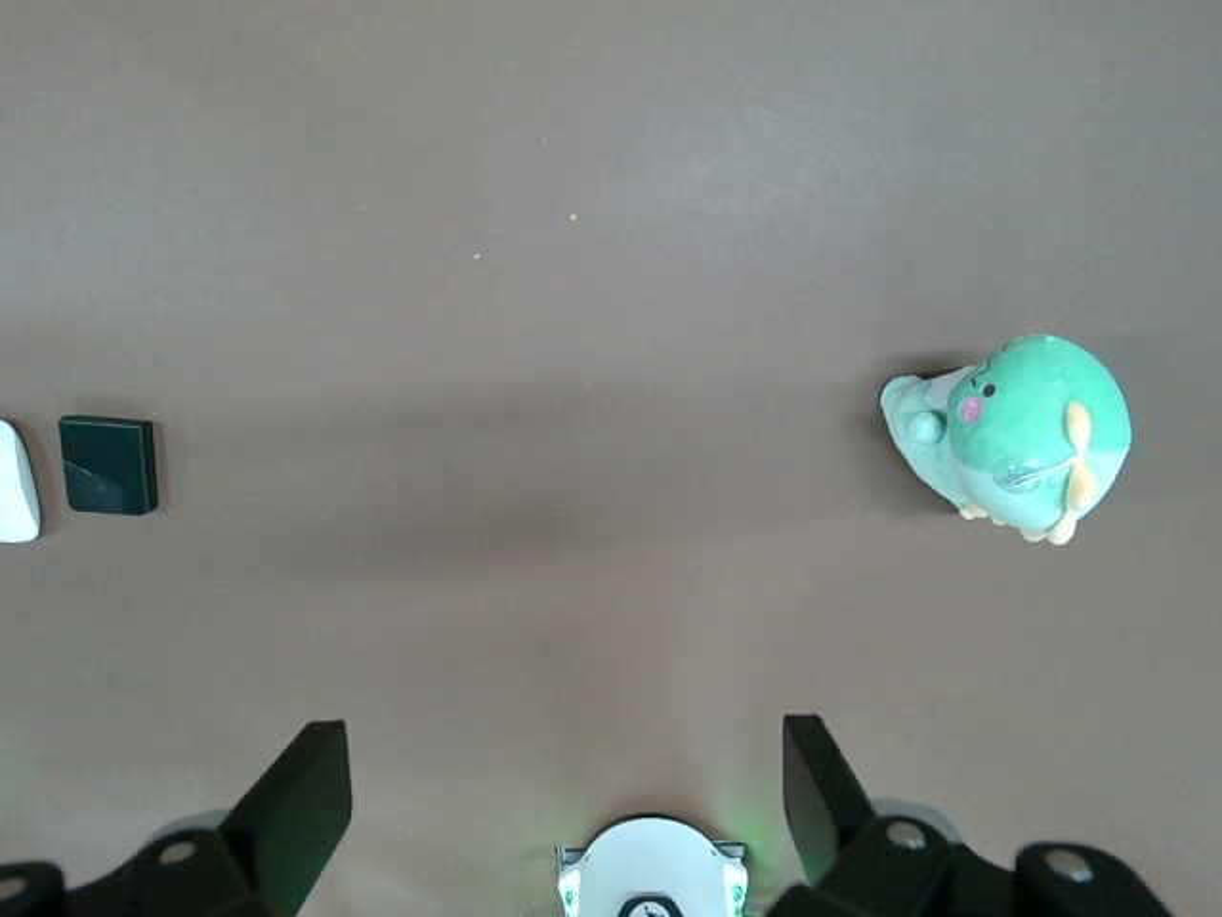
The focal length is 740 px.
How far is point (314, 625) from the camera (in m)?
0.682
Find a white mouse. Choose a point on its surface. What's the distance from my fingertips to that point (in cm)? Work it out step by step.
Where the fingertips would meet: at (566, 730), depth ≈ 16.4 cm
White mouse: at (20, 495), depth ≈ 63.9 cm
Forward = object depth - fingertip depth = 63.9 - 16.4 = 47.5 cm
Right of the fingertips ≈ -50.9 cm
Down from the fingertips ≈ -3.0 cm
Total distance = √(forward² + right² + down²) = √(47.5² + (-50.9)² + (-3.0)²) = 69.7 cm
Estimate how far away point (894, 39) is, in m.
0.544
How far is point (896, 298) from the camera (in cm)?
59.1
